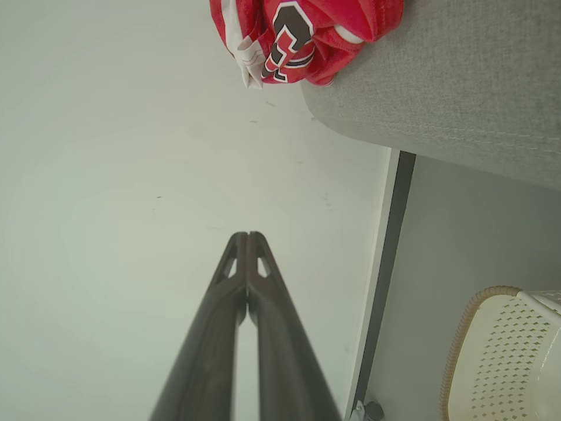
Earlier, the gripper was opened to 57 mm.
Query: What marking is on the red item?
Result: It has a black and white letter-like marking.
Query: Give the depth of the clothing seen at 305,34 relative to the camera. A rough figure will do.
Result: 22 cm
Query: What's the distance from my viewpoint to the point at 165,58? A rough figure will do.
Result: 52 cm
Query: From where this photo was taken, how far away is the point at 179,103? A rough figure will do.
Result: 55 cm
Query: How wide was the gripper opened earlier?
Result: It was opened to 57 mm.
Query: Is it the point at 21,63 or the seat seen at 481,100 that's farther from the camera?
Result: The point at 21,63
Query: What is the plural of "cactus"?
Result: The plural of "cactus" is "cacti" or "cactuses".
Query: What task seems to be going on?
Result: Tidying clothing into a basket
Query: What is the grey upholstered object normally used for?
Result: Sitting on
